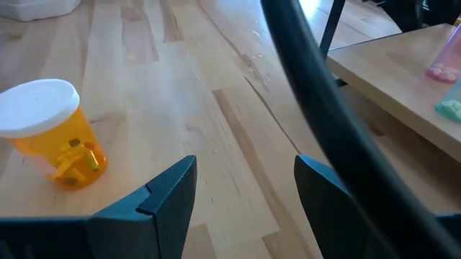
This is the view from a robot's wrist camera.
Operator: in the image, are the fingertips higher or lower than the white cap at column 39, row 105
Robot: lower
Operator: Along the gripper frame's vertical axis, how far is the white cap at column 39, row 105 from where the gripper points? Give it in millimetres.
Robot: 22 millimetres up
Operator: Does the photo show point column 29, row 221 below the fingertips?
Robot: yes
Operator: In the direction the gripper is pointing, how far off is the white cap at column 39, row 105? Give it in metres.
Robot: approx. 0.034 metres
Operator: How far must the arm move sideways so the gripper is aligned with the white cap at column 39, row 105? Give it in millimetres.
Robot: 119 millimetres left
